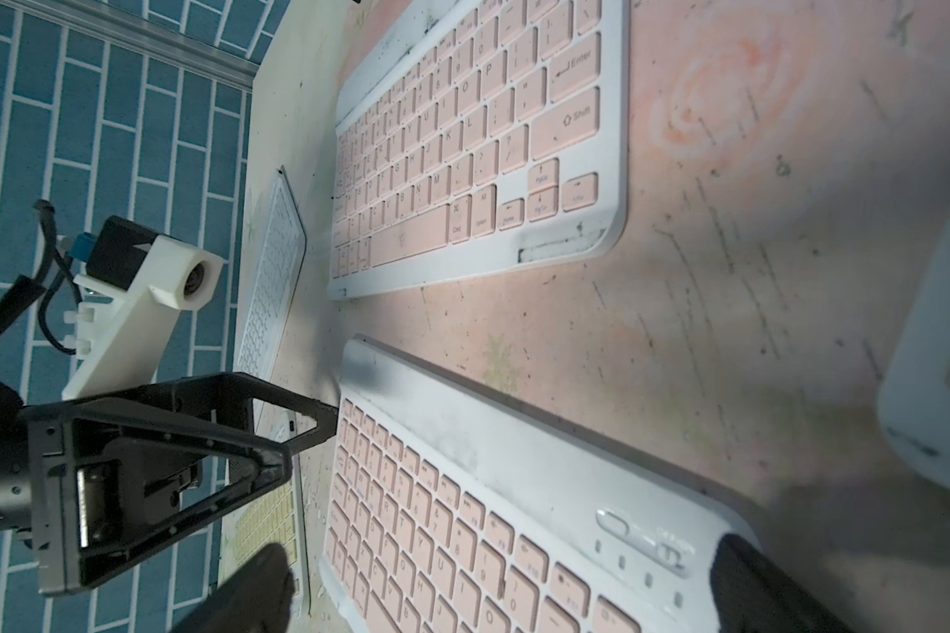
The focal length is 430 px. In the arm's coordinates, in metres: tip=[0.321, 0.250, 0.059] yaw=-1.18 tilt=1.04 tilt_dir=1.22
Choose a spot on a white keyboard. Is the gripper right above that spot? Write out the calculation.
White keyboard: pixel (483, 144)
Spot straight below the gripper: (620, 517)
Gap right in the image ~ -0.058 m
Gap up in the image ~ 0.130 m
Image right, in the arm's axes = (cos(yaw), sin(yaw)) = (cos(-1.18), sin(-1.18)) = (0.381, -0.925)
Image up, in the arm's axes = (-sin(yaw), cos(yaw)) = (0.925, 0.381)
Move = gap right * image right + gap up * image up = -0.058 * (0.381, -0.925) + 0.130 * (0.925, 0.381) = (0.098, 0.103) m
New position = tip + move = (0.321, 0.250) + (0.098, 0.103) = (0.419, 0.353) m
Length of the move = sqrt(0.098**2 + 0.103**2) = 0.142 m
Lined up (within 0.02 m)? 0.142 >= 0.02, so no
